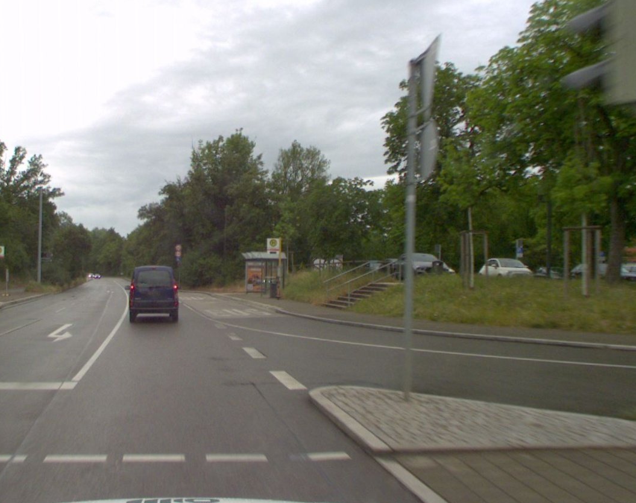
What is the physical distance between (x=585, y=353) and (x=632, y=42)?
935cm

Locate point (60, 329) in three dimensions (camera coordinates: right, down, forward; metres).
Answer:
(-7.07, 2.12, 14.87)

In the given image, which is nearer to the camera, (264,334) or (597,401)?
(597,401)

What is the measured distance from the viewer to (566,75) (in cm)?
360

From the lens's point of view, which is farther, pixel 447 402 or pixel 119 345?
pixel 119 345

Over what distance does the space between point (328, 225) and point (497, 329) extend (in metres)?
14.6

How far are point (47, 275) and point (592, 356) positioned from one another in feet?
158

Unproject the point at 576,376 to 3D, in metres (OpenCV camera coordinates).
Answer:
(3.42, 1.74, 9.37)

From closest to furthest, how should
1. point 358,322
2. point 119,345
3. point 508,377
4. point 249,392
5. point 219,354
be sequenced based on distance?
point 249,392 → point 508,377 → point 219,354 → point 119,345 → point 358,322

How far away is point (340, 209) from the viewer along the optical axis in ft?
94.9

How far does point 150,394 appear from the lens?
23.0 ft

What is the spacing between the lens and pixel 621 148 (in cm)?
2209

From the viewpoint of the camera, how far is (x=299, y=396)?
7.17 m

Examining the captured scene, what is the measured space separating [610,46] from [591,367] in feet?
25.2

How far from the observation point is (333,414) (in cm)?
633

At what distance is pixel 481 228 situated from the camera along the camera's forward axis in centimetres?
2075

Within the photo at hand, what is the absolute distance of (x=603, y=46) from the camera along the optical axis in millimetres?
3521

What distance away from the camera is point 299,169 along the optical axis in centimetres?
6000

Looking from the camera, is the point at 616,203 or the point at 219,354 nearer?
the point at 219,354

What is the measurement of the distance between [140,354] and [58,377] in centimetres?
259

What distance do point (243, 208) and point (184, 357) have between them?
137 ft

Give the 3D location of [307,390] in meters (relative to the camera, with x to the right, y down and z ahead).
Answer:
(-0.19, 1.68, 7.33)

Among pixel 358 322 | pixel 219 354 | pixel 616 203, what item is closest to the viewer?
pixel 219 354
